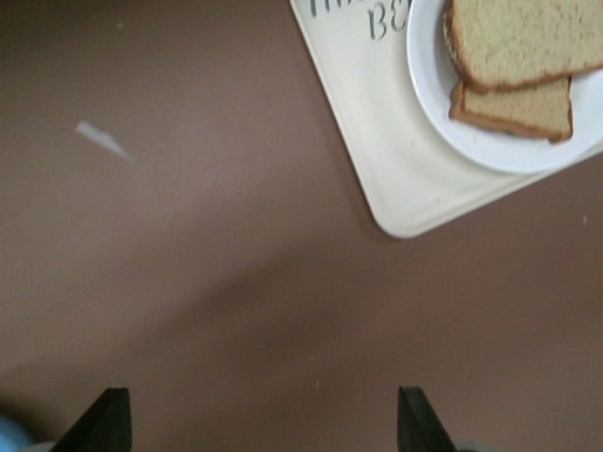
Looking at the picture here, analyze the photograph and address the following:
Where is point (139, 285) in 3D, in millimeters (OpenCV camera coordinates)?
(-143, 53, 400)

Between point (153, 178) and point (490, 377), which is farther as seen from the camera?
point (490, 377)

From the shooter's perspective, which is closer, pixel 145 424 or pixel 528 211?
pixel 145 424

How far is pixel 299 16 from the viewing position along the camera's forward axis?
402mm

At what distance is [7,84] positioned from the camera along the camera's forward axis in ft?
1.208

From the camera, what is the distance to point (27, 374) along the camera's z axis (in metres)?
0.388

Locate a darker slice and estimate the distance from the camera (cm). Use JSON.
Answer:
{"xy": [519, 109], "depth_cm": 41.1}

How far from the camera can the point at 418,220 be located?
1.438 ft

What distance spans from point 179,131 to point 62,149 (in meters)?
0.099

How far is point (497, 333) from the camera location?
0.463 metres

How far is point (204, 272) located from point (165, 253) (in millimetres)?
38

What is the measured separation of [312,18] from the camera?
407 mm

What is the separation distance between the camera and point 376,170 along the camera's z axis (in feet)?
1.406

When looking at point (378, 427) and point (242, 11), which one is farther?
point (378, 427)

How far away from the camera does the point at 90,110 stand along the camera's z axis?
15.00 inches

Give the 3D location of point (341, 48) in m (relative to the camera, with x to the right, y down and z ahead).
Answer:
(0.036, -0.162, 0.415)

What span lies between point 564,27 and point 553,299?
0.856ft

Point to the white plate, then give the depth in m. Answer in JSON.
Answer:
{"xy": [431, 67], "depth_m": 0.422}

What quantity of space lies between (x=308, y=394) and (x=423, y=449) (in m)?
0.334
